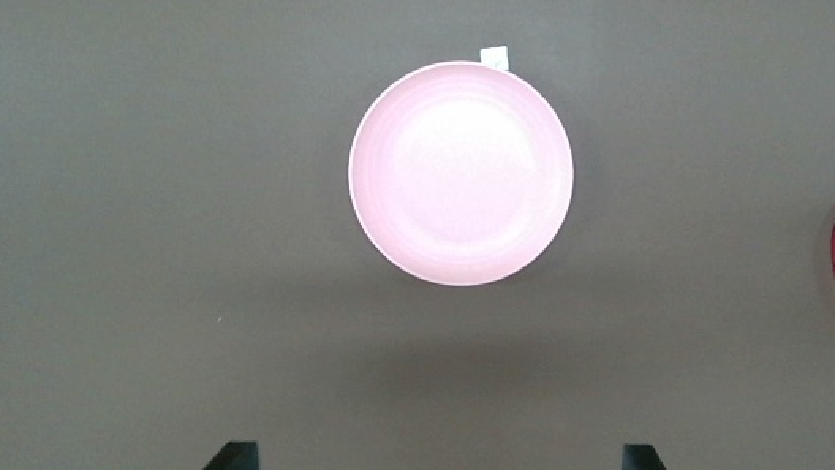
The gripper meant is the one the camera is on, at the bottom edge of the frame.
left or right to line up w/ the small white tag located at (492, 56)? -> Right.
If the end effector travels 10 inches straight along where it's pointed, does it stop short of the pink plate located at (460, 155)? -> Yes
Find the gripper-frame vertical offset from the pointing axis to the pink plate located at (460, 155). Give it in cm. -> The gripper's vertical error to the pink plate located at (460, 155), expressed in its own frame, is 9.0 centimeters up.
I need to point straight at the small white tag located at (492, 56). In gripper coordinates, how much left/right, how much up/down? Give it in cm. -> Shift 2.0 centimeters to the right and 18.0 centimeters up.
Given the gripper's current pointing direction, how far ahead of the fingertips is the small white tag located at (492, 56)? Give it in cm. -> Still 40.7 centimeters.
